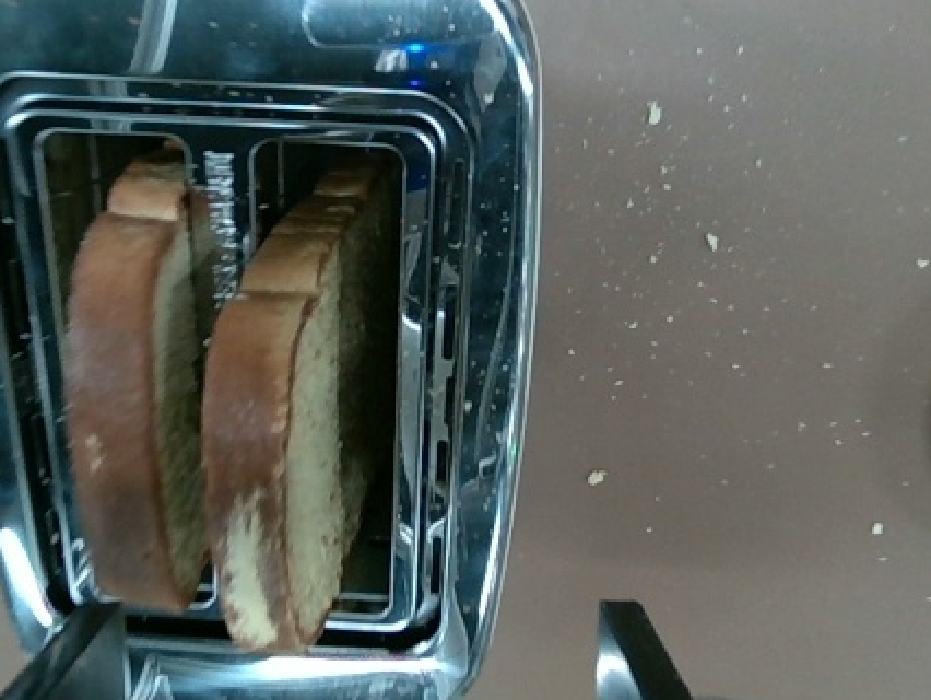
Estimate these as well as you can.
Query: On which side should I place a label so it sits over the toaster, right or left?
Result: left
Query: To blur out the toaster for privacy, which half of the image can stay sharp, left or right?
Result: right
